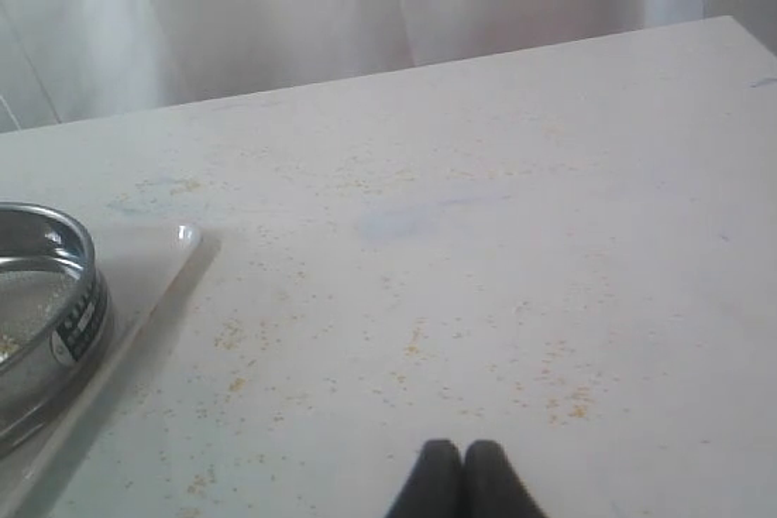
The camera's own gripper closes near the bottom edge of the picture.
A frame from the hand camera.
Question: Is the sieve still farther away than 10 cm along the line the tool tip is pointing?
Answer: yes

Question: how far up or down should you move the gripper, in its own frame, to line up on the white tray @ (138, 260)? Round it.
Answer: Move 6 cm down.

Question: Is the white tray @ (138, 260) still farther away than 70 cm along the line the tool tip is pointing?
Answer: no

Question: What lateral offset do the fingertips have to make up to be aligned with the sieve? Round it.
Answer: For the sieve: 18 cm to the left.

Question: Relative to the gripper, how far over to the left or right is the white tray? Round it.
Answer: Roughly 21 cm to the left.

